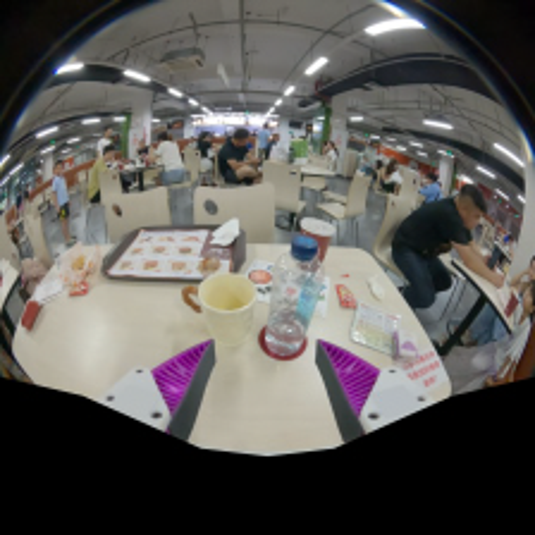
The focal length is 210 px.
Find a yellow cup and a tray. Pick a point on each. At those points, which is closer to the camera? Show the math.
Yellow cup: pixel (228, 302), depth: about 37.0 cm
Tray: pixel (237, 254), depth: about 52.9 cm
Depths: 37.0 < 52.9
Closer to the camera: yellow cup
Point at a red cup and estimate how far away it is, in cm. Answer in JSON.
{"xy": [321, 230], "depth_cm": 48.2}
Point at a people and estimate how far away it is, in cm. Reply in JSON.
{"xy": [431, 230], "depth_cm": 89.8}
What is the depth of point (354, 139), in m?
5.88
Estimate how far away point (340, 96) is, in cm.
469.4
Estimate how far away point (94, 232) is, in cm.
226.3
